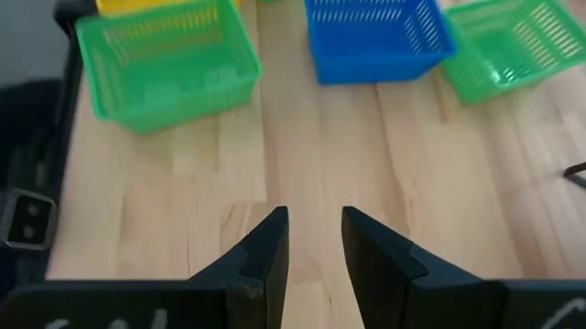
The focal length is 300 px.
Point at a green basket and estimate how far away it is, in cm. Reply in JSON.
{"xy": [171, 63], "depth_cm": 33.9}
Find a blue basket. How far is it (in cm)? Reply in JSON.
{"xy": [381, 40], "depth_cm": 37.7}
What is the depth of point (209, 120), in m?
0.321
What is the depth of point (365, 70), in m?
0.327
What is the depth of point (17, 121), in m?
0.300
